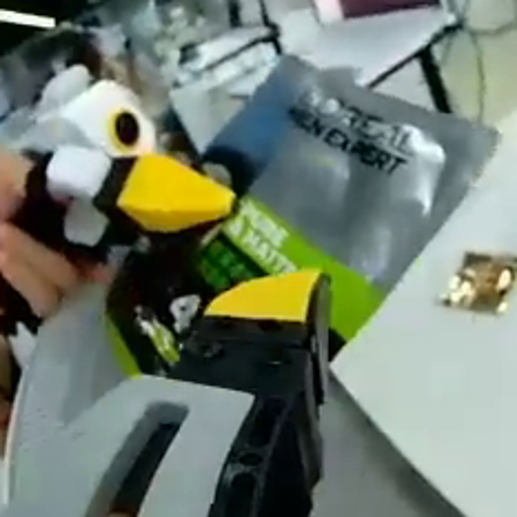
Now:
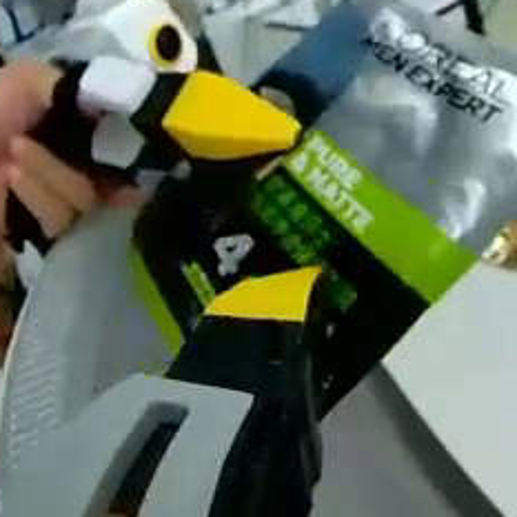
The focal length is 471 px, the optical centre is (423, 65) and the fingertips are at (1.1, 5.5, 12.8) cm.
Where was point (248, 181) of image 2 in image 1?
[194, 248]
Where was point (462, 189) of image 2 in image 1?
[373, 236]
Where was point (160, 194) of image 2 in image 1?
[127, 267]
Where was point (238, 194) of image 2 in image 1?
[186, 260]
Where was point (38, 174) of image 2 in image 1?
[22, 257]
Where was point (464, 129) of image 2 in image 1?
[374, 182]
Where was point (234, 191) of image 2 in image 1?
[183, 259]
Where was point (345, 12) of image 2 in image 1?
[271, 86]
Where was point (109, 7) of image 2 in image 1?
[71, 98]
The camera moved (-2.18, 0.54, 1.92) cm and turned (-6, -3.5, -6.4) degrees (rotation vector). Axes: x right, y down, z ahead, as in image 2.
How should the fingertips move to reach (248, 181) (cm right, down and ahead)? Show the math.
In image 1: (194, 248)
Lens distortion: too large to triangulate
Depth by eye ~ 15.9 cm
Right of the camera ~ -6.3 cm
Down from the camera ~ 4.2 cm
Offset = (right, down, depth) - fingertips = (-6.3, 4.2, 15.9) - (1.1, 5.5, 12.8) = (-7.4, -1.3, 3.1) cm
Between the fingers? no
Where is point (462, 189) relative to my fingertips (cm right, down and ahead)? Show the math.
In image 1: (373, 236)
Lens distortion: small
Corrected for the turn = (373, 236) rotated by (6, 3.5, 6.4) degrees = (388, 177)
Parallax in x = 388 - 462 = -74 px
Pixels from centre = 388 - 423 = -35 px
Depth = (focal length * move right - pixels from centre * move ahead) / parallax = (471 * (-2.18) - (-35) * 1.92) / (-74) = (-1026.78 - (-67.2)) / (-74) = -959.58 / (-74) = 13.0 cm
Right of the camera = (x - centre x) * depth / focal length = (462 - 423) * 13.0 / 471 = 1.1 cm
Down from the camera = (y - centre y) * depth / focal length = (189 - 65) * 13.0 / 471 = 3.4 cm
Offset = (right, down, depth) - fingertips = (1.1, 3.4, 13.0) - (1.1, 5.5, 12.8) = (0.0, -2.1, 0.2) cm
Between the fingers? no
